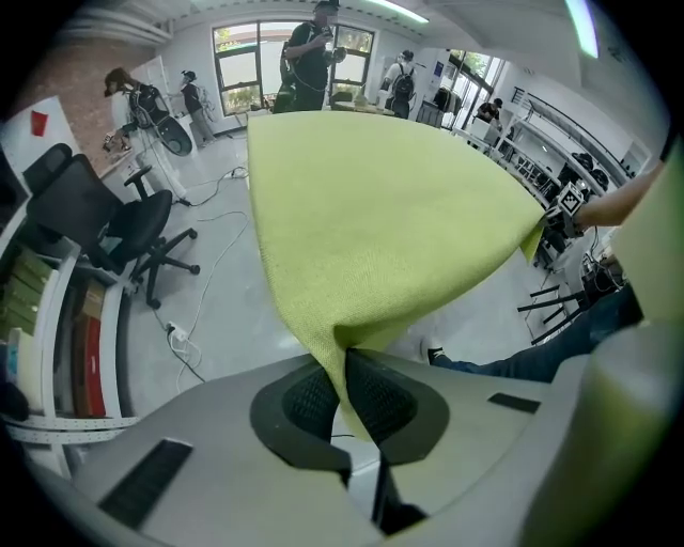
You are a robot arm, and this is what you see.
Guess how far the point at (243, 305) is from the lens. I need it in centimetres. That's 118.4 cm.
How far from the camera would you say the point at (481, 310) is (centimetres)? The camera is 135.6 cm from the point at (481, 310).
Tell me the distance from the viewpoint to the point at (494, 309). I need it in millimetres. Approximately 1376 mm.
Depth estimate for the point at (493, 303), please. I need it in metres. 1.411 m or so.
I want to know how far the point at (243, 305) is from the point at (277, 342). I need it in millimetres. Somewhere around 425 mm.
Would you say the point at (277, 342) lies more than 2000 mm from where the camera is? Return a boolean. false
